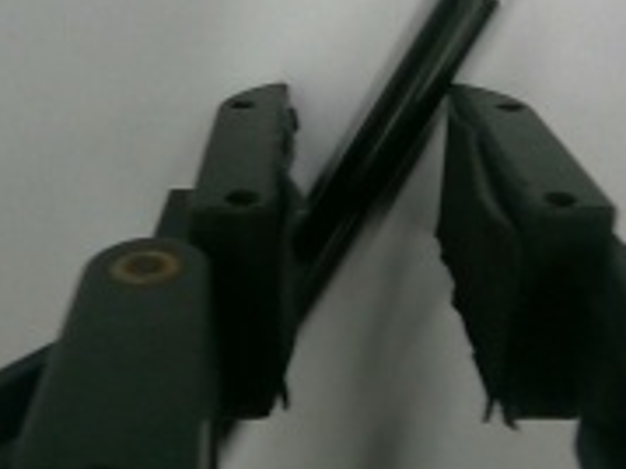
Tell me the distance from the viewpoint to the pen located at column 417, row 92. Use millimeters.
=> 102 mm
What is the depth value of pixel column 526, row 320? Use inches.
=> 3 in
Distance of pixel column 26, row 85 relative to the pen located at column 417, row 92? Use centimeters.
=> 5 cm
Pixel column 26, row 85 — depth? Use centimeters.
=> 10 cm
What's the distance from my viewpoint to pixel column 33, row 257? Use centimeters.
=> 11 cm
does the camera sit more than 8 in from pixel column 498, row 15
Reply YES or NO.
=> NO
